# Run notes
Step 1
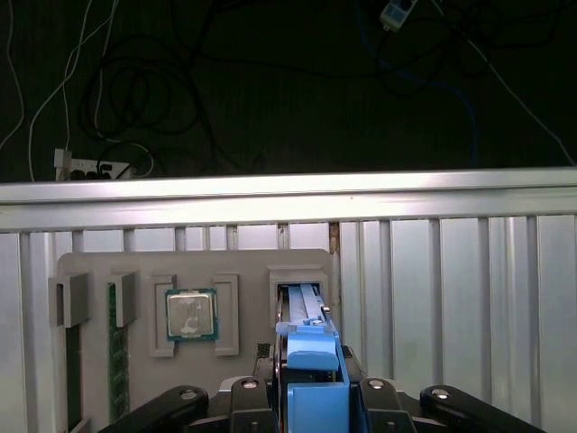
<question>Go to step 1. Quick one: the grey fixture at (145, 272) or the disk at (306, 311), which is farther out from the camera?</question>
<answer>the grey fixture</answer>
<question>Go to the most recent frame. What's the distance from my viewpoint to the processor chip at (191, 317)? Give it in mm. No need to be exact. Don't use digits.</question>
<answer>two hundred fifty-six millimetres</answer>
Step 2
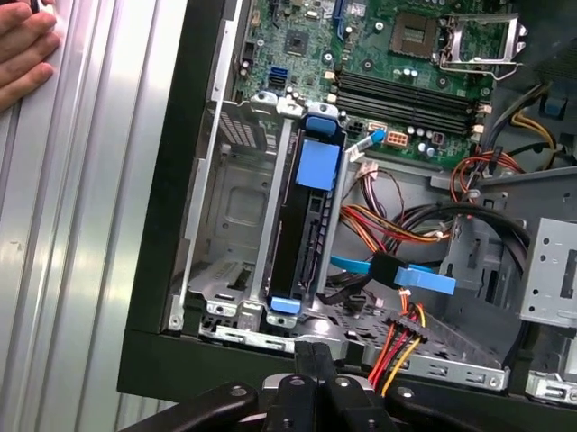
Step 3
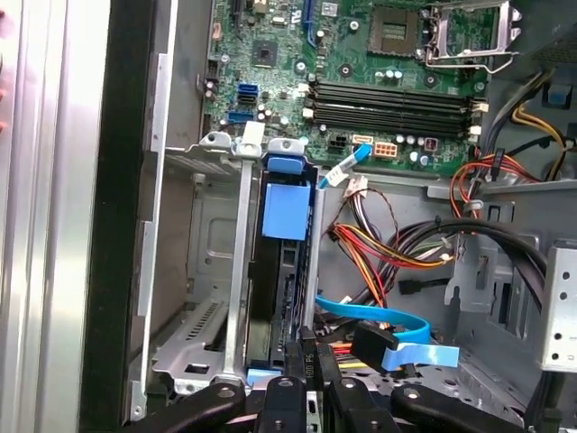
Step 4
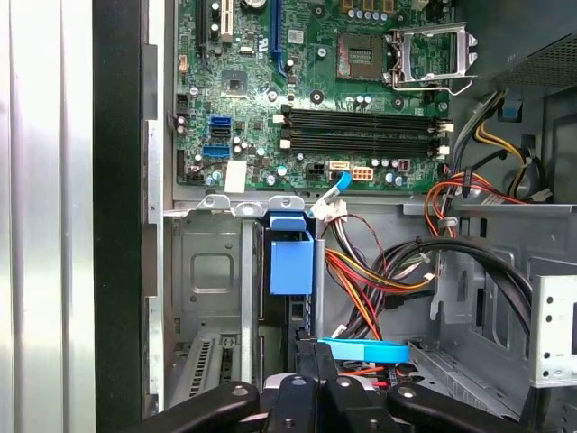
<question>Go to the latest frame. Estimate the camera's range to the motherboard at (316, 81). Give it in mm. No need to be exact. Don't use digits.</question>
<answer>three hundred ten millimetres</answer>
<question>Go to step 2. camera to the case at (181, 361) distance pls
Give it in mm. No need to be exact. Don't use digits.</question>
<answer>one hundred eighty-nine millimetres</answer>
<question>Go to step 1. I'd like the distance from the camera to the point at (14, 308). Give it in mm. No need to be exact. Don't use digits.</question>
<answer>two hundred seventy-two millimetres</answer>
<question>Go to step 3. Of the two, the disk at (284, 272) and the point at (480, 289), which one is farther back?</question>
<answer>the point at (480, 289)</answer>
